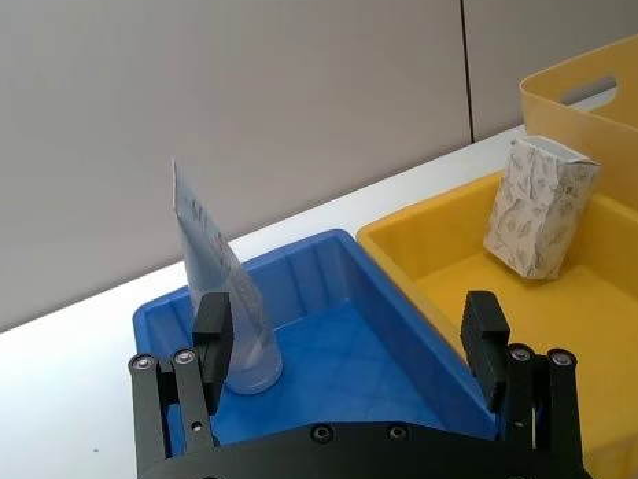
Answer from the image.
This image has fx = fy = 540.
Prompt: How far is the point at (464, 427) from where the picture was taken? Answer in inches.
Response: approximately 11.6 inches

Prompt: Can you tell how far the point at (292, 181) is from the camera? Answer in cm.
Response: approximately 56.5 centimeters

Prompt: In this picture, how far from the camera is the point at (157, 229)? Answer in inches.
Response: approximately 20.5 inches

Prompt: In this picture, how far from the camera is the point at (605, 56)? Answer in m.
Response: approximately 0.512 meters

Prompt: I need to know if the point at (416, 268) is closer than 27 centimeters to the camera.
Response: no

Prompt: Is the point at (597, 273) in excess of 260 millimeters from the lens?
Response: yes

